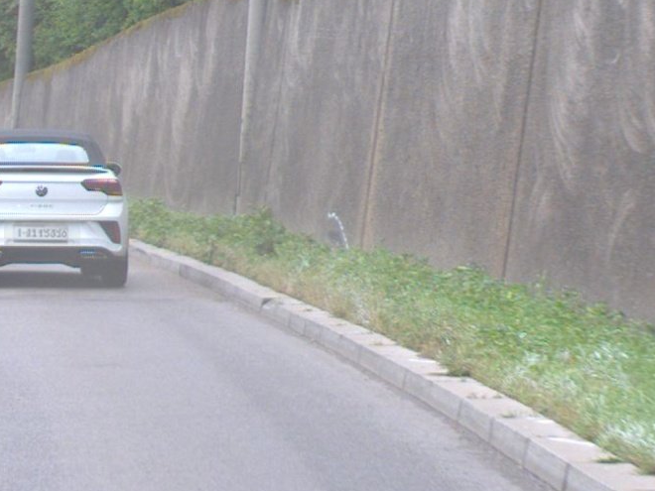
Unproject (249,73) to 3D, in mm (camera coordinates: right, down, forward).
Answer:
(-1084, -2361, 47007)

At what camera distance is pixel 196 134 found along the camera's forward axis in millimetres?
51493

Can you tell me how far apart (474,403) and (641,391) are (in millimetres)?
1963

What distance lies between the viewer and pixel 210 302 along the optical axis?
30.0m

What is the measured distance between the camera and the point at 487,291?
83.0 feet

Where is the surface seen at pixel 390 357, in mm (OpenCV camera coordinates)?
(412, 727, 22265)

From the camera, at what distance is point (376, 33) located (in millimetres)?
36015

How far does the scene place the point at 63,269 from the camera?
105 feet

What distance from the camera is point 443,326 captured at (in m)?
22.2

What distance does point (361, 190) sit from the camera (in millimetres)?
35799

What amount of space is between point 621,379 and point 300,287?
41.2ft

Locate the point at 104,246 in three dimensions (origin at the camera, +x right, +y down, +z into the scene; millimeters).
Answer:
(-2087, 10, 31887)

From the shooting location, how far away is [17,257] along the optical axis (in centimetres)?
3194

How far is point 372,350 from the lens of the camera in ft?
76.8

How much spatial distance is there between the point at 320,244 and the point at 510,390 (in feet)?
51.4
